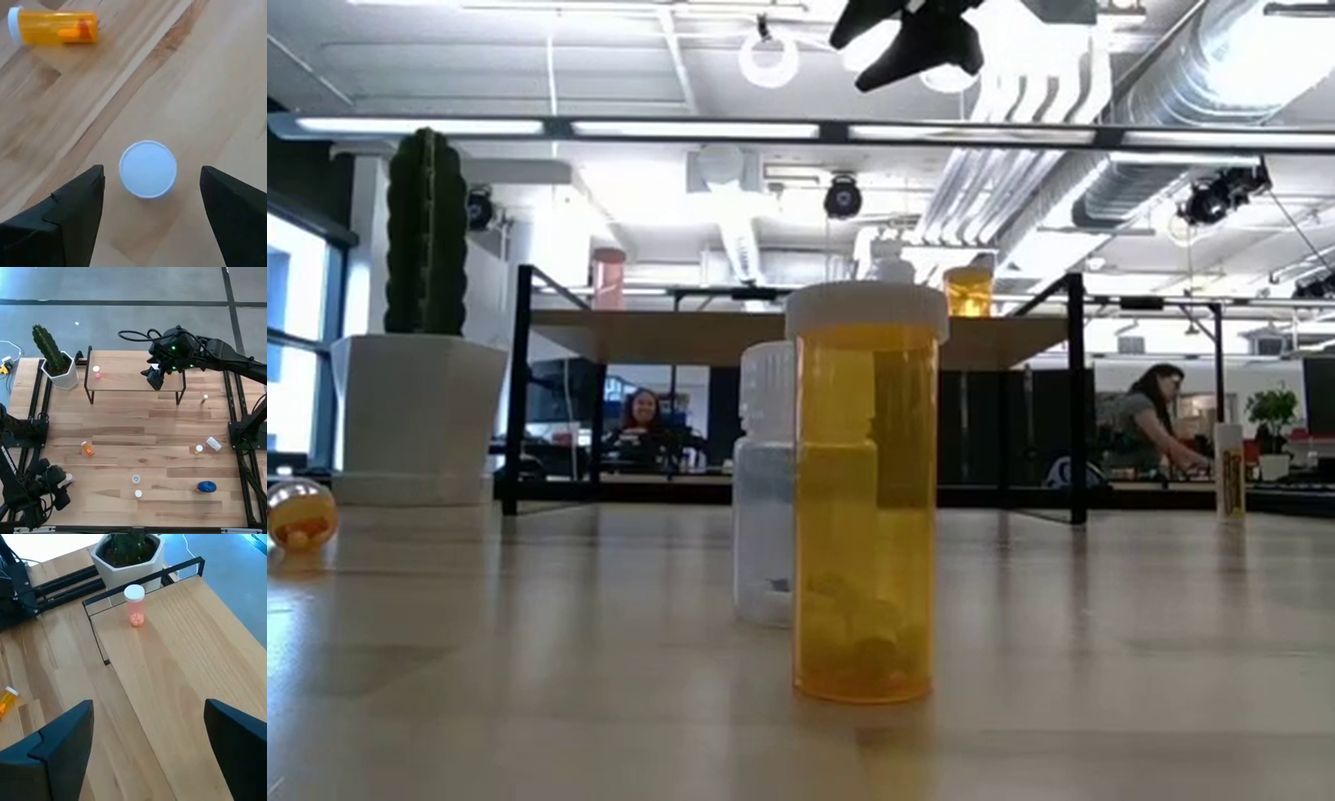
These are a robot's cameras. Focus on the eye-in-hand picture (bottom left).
What lateral offset separates the pink bottle at <135, 606> from the gripper's fingertips? Left 4 millimetres.
How far up or down in the gripper frame must the TCP shift to be aligned with the pink bottle at <135, 606>? Up 19 millimetres.
What's the distance to the pink bottle at <135, 606> from the camera position? About 322 millimetres.
